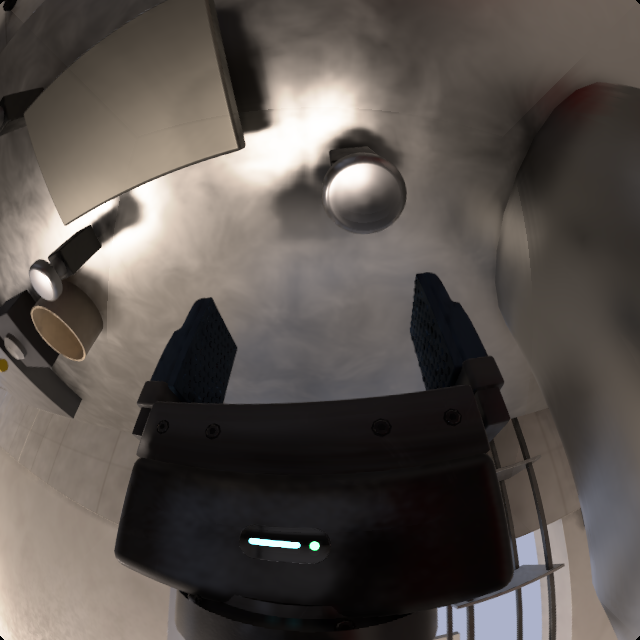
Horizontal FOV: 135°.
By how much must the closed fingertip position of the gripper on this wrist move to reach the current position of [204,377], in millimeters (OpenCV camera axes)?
(-48, 27, -23)

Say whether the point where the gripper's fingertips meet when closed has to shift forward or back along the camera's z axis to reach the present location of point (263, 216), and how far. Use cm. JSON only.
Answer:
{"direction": "forward", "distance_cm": 6.5}

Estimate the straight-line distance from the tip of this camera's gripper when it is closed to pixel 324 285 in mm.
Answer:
114

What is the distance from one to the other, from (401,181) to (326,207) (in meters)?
0.036

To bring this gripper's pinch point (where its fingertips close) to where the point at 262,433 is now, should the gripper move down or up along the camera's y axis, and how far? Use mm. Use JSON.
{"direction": "down", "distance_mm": 31}

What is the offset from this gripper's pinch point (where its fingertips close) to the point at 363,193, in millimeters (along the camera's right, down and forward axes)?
(22, -54, -21)

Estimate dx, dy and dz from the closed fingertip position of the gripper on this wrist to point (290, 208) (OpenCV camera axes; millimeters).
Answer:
(-20, -82, 61)

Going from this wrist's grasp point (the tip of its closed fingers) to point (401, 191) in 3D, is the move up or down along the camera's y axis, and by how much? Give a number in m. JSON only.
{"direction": "up", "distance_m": 0.055}

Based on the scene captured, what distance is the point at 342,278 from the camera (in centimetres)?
23.6

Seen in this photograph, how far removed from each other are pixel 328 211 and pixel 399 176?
3.6 cm

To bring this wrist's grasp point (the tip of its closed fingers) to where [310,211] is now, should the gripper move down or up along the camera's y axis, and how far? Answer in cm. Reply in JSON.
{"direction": "up", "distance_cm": 8.0}

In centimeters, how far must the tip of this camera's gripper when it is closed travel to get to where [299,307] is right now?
13.0

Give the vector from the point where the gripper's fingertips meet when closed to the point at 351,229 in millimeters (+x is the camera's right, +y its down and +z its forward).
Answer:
(17, -40, -8)

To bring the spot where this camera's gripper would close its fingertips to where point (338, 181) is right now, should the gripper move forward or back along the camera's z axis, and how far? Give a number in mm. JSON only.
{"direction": "back", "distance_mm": 24}

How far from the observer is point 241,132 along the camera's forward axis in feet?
0.357

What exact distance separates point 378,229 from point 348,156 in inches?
1.48

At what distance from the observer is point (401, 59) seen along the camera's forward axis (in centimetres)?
11.1

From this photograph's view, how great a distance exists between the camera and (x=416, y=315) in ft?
0.392

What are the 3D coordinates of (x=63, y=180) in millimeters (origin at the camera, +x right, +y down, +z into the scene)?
(-168, -91, 103)

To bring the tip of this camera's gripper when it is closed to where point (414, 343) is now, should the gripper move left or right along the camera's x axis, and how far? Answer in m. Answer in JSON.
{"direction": "right", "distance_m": 0.048}
